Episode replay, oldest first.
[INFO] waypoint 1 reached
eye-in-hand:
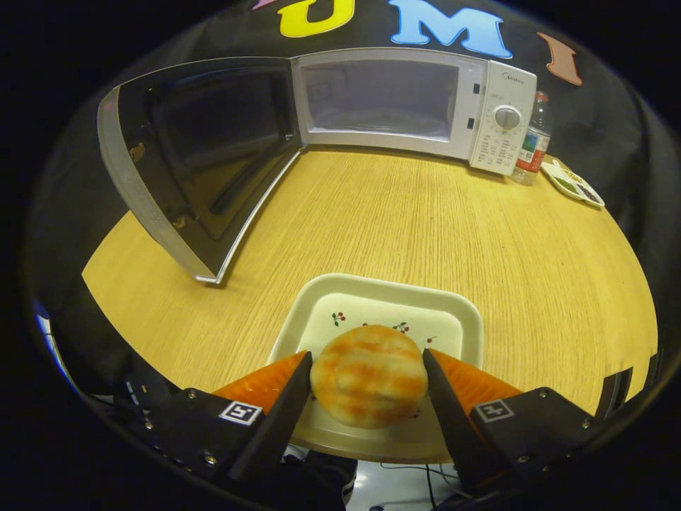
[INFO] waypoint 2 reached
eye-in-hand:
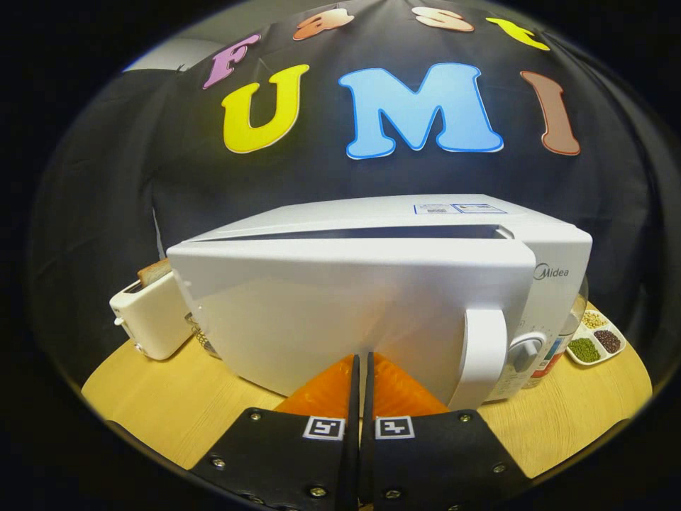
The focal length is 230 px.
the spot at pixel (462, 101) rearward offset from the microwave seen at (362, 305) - 228 millimetres
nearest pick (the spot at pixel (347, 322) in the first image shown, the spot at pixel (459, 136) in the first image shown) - the spot at pixel (347, 322) in the first image shown
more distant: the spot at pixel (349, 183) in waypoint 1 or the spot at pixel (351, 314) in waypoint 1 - the spot at pixel (349, 183) in waypoint 1
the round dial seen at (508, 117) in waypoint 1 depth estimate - 199 millimetres
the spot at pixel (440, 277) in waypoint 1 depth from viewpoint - 196 millimetres
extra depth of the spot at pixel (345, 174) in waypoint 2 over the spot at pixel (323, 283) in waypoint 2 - 401 millimetres
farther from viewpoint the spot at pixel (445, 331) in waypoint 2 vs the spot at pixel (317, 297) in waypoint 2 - the spot at pixel (317, 297) in waypoint 2
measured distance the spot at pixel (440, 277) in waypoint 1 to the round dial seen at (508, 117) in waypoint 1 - 279 millimetres
